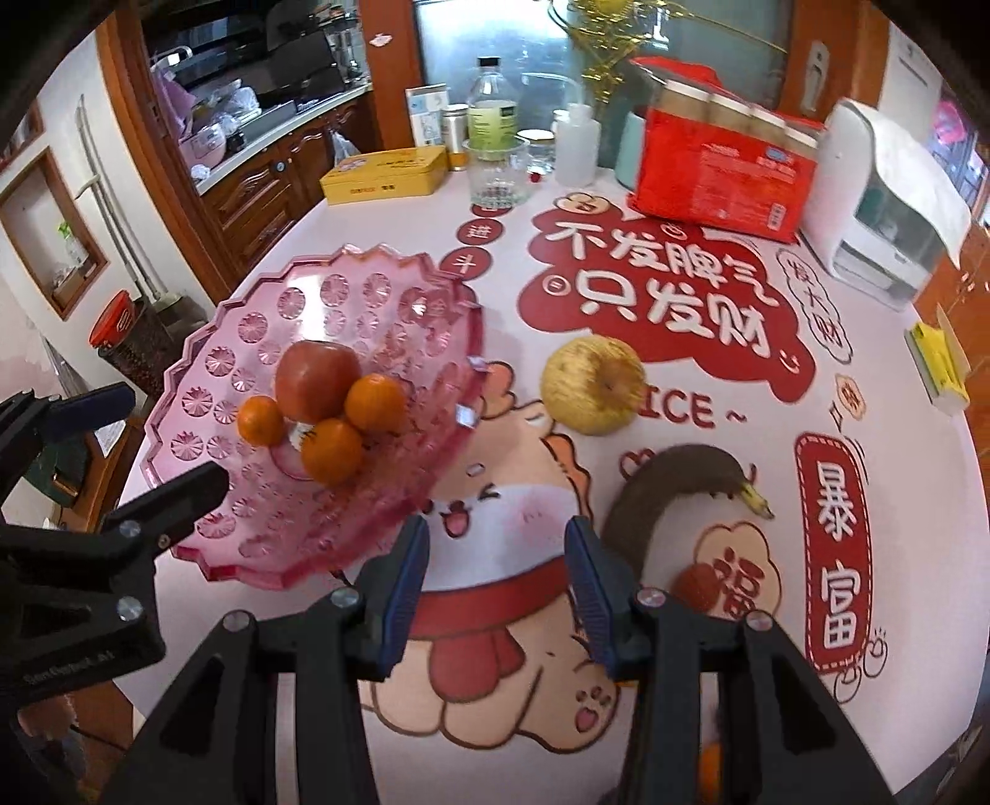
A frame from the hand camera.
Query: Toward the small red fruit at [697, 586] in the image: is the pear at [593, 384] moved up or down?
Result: down
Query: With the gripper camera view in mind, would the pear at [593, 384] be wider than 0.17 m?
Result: no
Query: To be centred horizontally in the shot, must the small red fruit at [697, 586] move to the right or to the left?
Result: left
